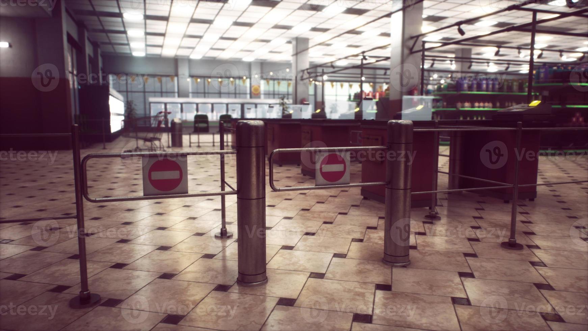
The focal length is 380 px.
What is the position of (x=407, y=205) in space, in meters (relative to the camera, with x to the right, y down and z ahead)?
(0.68, 0.24, 2.27)

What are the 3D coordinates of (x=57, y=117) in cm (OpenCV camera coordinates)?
(-581, -117, 933)

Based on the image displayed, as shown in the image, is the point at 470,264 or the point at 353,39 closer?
the point at 470,264

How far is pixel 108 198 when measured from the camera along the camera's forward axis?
1697mm

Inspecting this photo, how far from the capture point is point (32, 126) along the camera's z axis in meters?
9.27

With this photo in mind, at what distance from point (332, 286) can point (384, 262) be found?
50 cm

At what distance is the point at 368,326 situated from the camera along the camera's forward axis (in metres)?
1.67

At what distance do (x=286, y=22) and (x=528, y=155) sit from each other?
8.85m

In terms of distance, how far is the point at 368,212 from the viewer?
3666mm

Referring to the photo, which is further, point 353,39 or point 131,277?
point 353,39

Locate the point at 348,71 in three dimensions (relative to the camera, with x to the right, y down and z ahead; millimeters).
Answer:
(3217, -5513, 22281)

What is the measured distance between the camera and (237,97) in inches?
859

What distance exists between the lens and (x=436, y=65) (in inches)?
821

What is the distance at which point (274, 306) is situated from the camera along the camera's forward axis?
6.02ft

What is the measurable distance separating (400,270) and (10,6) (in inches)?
362

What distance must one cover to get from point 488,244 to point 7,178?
634cm

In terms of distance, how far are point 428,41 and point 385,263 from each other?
571cm

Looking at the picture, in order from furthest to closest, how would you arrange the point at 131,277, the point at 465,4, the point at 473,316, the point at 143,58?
the point at 143,58 > the point at 465,4 > the point at 131,277 > the point at 473,316

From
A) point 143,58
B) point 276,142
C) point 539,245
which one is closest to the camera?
point 539,245

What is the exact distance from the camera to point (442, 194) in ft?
14.8

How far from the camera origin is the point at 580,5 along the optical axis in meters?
8.02

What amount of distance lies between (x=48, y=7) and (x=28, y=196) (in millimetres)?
6225

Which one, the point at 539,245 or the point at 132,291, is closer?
the point at 132,291
